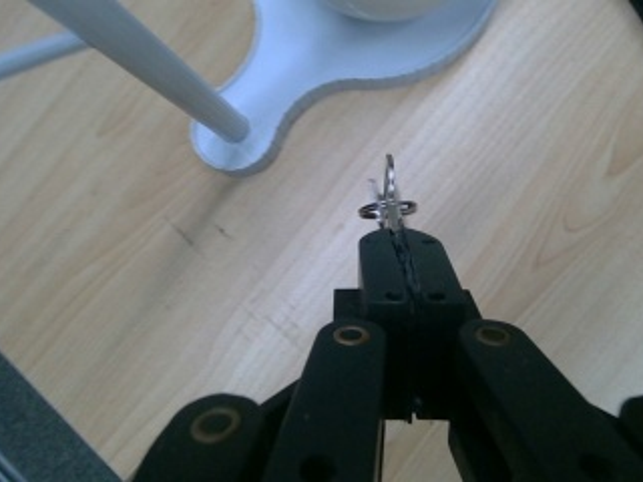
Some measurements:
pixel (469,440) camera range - 7.0 centimetres
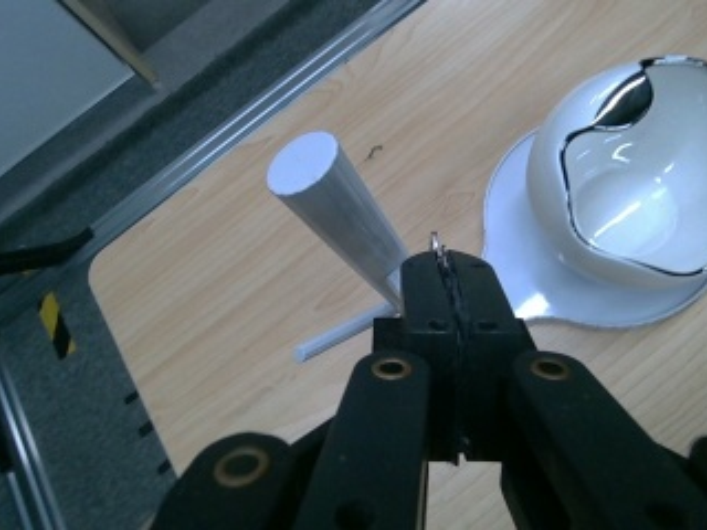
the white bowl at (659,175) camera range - 31.9 centimetres
